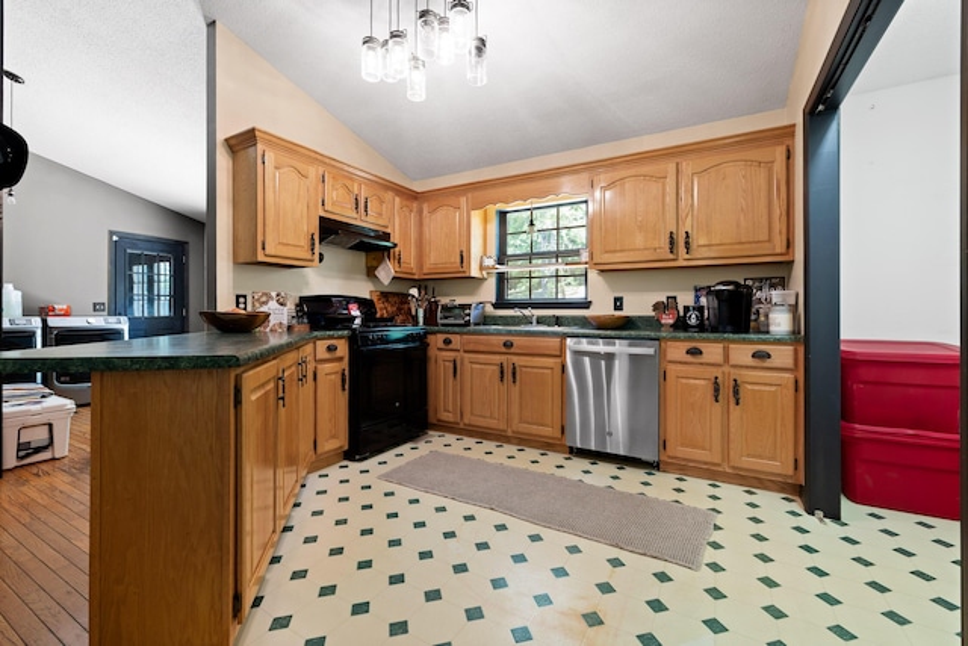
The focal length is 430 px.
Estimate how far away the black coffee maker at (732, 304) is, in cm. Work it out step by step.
Endpoints: (729, 280), (729, 333)
Real size ≈ 33.3 cm
Size in pixels = 333 - 280 = 53 px
Depth = focal length × real size / size in pixels = 430 × 33.3 / 53 = 270.2 cm
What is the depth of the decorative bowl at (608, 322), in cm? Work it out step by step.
Endpoints: (588, 320), (629, 319)
Real size ≈ 32.3 cm
Size in pixels = √((629 - 588)² + (320 - 319)²) = 41 px
Depth = focal length × real size / size in pixels = 430 × 32.3 / 41 = 338.8 cm
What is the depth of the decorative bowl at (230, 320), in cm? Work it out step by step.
Endpoints: (199, 314), (269, 314)
Real size ≈ 36.2 cm
Size in pixels = 269 - 199 = 70 px
Depth = focal length × real size / size in pixels = 430 × 36.2 / 70 = 222.4 cm
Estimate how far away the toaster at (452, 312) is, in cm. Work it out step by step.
Endpoints: (438, 314), (470, 314)
Real size ≈ 29.1 cm
Size in pixels = 470 - 438 = 32 px
Depth = focal length × real size / size in pixels = 430 × 29.1 / 32 = 391.0 cm
